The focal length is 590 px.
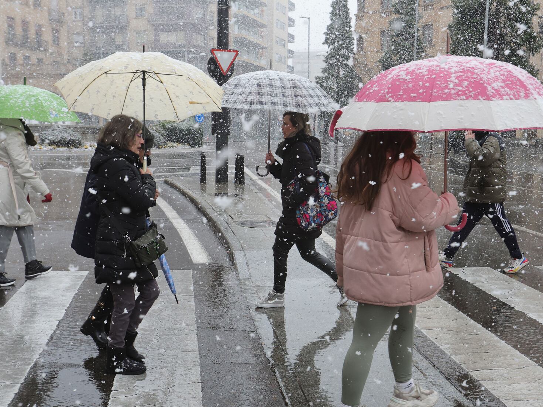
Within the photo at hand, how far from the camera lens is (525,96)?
2868 millimetres

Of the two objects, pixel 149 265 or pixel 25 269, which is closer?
pixel 149 265

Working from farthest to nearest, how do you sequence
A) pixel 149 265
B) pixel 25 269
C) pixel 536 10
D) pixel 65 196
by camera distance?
pixel 536 10
pixel 65 196
pixel 25 269
pixel 149 265

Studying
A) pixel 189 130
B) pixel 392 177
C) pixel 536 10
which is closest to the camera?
pixel 392 177

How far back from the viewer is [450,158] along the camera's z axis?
27.5m

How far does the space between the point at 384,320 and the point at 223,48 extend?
11.7 m

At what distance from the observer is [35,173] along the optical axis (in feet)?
20.1

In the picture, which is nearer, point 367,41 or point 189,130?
point 189,130

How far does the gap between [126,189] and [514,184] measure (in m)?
15.5

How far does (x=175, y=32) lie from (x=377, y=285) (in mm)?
68546

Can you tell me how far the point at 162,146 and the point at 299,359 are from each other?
30288mm

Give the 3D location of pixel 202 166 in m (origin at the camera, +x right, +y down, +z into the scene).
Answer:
(-1.73, -0.92, 14.89)

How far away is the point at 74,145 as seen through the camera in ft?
98.3

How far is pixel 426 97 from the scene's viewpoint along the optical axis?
2.83 metres

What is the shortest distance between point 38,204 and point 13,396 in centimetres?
873

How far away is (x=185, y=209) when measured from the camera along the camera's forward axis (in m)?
11.5

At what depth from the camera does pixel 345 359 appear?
3138 mm

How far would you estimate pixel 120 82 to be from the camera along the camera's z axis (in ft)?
16.4

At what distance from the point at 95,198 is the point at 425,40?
49.9 meters

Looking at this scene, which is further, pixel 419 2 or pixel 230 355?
pixel 419 2

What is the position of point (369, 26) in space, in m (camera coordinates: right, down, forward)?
(9.30, -16.84, 55.90)

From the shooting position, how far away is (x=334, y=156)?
29967 millimetres

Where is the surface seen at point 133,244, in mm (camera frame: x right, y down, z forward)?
(-865, 257, 3748)
